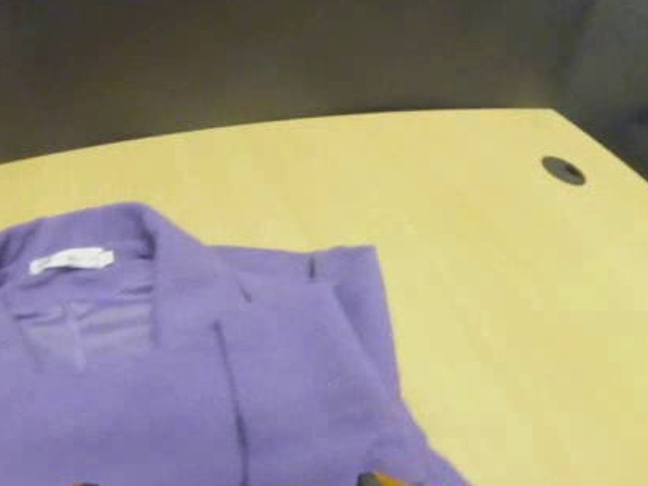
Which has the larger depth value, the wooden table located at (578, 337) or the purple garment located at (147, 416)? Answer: the wooden table
